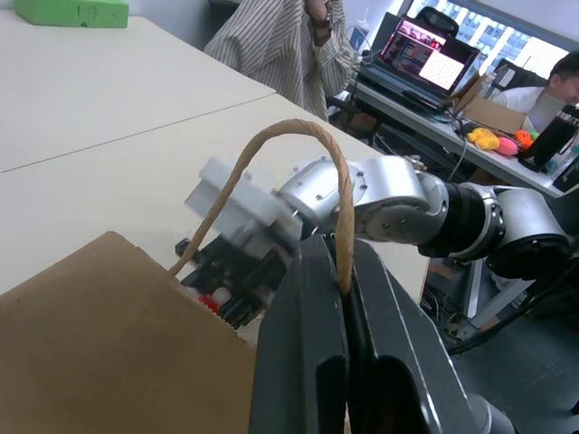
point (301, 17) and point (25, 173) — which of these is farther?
point (301, 17)

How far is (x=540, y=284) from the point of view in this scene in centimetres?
31.8

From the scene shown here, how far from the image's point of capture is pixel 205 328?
0.13 metres

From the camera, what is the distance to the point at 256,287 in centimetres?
20.3

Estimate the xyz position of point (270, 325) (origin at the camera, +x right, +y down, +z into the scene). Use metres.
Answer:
(-0.004, 0.020, 0.064)

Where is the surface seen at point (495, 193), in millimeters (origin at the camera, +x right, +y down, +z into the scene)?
(182, -21, 315)

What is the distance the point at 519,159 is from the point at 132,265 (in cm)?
115.0

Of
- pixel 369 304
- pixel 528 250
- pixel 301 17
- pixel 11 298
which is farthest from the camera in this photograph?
pixel 301 17

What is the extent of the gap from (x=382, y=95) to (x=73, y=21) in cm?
77.0

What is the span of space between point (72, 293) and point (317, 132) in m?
0.11

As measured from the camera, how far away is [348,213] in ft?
0.24

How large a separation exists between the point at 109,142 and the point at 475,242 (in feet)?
1.27

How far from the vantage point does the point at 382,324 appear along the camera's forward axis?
0.06 metres

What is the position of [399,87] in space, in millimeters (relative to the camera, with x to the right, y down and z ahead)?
(312, -372, 1022)

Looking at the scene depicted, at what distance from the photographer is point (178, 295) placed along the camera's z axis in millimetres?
136

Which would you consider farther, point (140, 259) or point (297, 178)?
point (297, 178)

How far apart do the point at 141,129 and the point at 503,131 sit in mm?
999

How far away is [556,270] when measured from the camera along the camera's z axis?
292 millimetres

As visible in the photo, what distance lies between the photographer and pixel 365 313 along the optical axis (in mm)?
63

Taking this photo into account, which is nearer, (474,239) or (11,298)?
(11,298)

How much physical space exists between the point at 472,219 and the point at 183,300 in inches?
9.54

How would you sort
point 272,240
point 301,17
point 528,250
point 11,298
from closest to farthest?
point 11,298
point 272,240
point 528,250
point 301,17

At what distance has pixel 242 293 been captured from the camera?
204 millimetres
